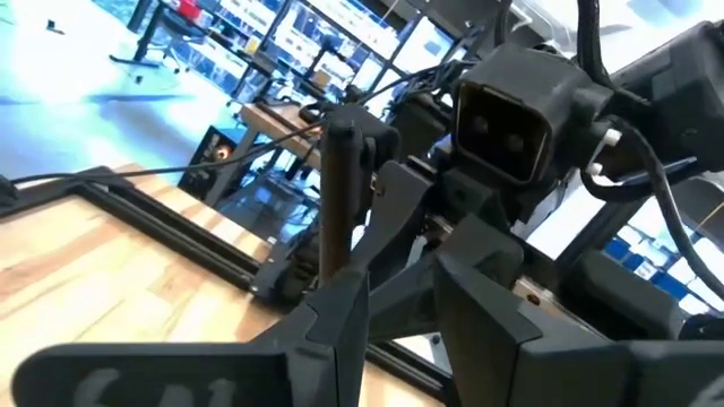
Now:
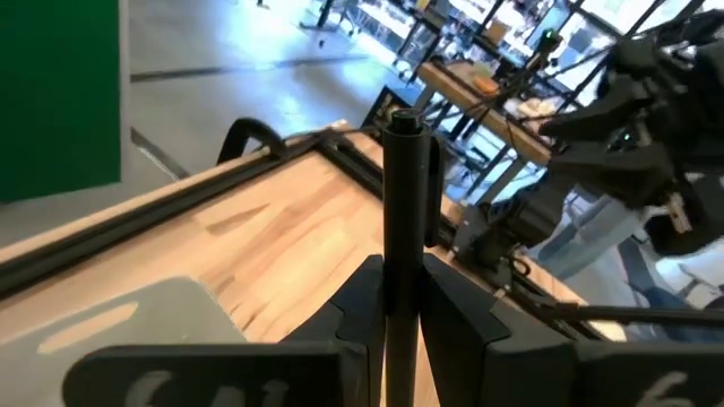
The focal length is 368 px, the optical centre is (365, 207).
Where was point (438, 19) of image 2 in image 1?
[268, 64]
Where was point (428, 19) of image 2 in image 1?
[257, 63]
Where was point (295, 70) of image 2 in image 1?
[103, 107]
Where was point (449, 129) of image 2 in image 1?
[286, 168]
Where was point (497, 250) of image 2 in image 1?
[298, 283]
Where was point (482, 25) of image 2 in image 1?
[309, 72]
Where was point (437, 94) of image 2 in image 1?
[262, 135]
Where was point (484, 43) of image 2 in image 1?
[311, 88]
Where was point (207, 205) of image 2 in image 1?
out of view
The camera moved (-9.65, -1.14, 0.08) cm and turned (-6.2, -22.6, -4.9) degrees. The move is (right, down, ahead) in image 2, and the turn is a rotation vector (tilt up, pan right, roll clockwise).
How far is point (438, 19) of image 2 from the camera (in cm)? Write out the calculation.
Same point in image 1: (268, 64)
Lens distortion: small
With the camera's turn undone = (268, 64) rotated by (6.2, 22.6, 4.9) degrees = (429, 17)
Disparity in x = 429 - 438 = -9 px, too small to triangulate
Estimated depth ≈ 328.7 cm
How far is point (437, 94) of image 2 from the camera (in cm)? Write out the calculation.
Same point in image 1: (262, 135)
Lens distortion: small
With the camera's turn undone = (262, 135) rotated by (6.2, 22.6, 4.9) degrees = (417, 92)
Disparity in x = 417 - 437 = -20 px
Pixels from centre = 417 - 365 = 52 px
Depth = (focal length × move right - pixels from centre × move ahead) / disparity = (368 × (-9.65) - 52 × 0.08) / (-20) = (-3551.2 - 4.16) / (-20) = -3555.36 / (-20) = 177.8 cm
